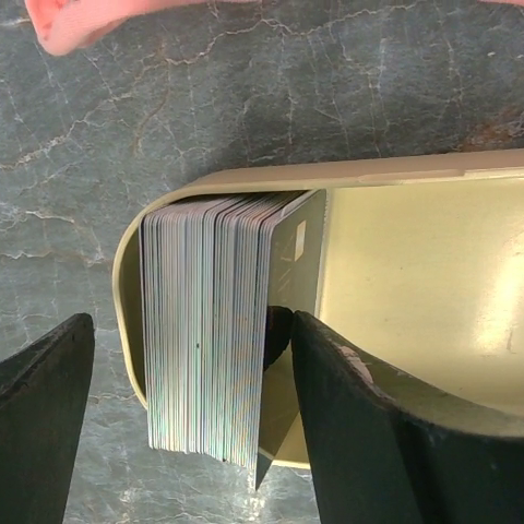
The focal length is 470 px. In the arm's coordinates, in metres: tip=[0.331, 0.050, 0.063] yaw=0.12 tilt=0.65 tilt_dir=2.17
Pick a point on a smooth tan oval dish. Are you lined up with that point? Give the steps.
Smooth tan oval dish: at (486, 286)
Going straight down, the gripper lands at: (190, 322)
Error right in the image ~ 0.092 m
Error up in the image ~ 0.004 m
Image right, in the arm's axes = (cos(yaw), sin(yaw)) = (cos(0.12), sin(0.12)) = (0.993, 0.120)
Image up, in the arm's axes = (-sin(yaw), cos(yaw)) = (-0.120, 0.993)
Move = error right * image right + error up * image up = 0.092 * (0.993, 0.120) + 0.004 * (-0.120, 0.993) = (0.091, 0.015) m
Goal = tip + move = (0.331, 0.050) + (0.091, 0.015) = (0.422, 0.065) m
Length of the move = sqrt(0.091**2 + 0.015**2) = 0.092 m
Lined up (within 0.02 m)? 0.092 >= 0.02, so no
